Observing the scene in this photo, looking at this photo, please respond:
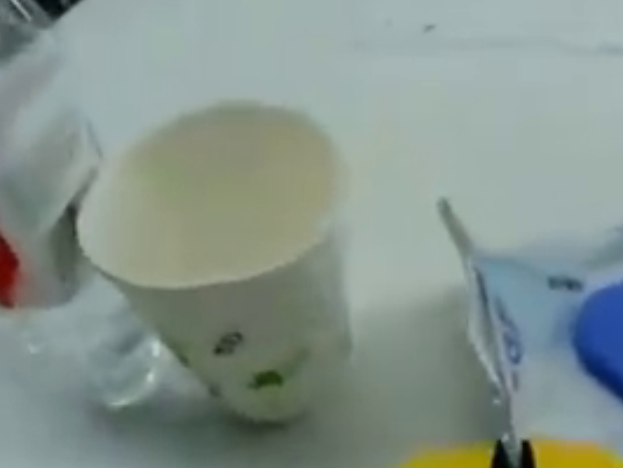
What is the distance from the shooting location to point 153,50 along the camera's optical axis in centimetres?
42.0

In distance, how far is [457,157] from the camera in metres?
0.24

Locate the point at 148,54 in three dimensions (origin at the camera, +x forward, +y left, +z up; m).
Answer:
(0.412, 0.157, 0.152)

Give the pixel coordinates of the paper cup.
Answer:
(218, 244)

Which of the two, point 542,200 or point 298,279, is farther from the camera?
point 542,200

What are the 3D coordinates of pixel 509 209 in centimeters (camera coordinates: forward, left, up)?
(20.8, -8.7, 1.1)

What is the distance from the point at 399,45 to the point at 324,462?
29.1 cm

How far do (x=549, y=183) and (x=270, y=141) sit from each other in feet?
0.48

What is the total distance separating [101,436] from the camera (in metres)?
0.17

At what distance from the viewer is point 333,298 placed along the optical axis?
127mm

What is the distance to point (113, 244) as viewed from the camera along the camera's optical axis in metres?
0.12

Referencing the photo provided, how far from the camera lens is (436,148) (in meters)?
0.25

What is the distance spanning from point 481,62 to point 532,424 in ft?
0.85

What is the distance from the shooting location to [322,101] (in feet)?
0.98

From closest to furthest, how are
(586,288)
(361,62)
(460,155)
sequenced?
(586,288) < (460,155) < (361,62)

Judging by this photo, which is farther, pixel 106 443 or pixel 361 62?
pixel 361 62

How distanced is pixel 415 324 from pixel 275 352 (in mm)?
72

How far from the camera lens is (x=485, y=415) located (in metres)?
0.15
